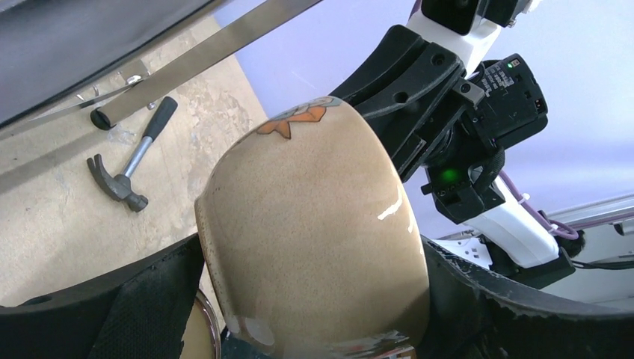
1. Quick one: lateral offset from the jaws to the glossy beige bowl at (309, 229)?
0.4 centimetres to the right
